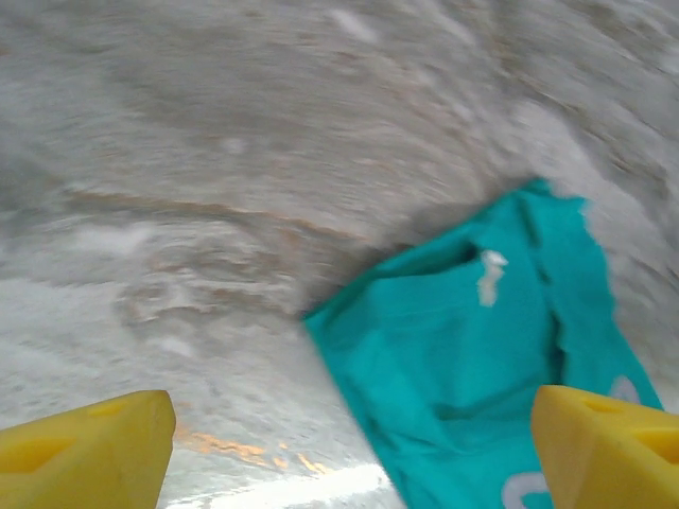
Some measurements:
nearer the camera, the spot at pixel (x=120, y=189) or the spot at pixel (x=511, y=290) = the spot at pixel (x=120, y=189)
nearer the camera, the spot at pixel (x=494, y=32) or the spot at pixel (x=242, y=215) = the spot at pixel (x=242, y=215)
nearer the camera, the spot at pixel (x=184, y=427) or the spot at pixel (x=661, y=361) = the spot at pixel (x=184, y=427)
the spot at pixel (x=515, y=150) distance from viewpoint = 0.30 meters
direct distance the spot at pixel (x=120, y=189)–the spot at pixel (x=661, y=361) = 0.41 meters
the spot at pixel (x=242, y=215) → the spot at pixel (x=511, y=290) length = 0.18 meters
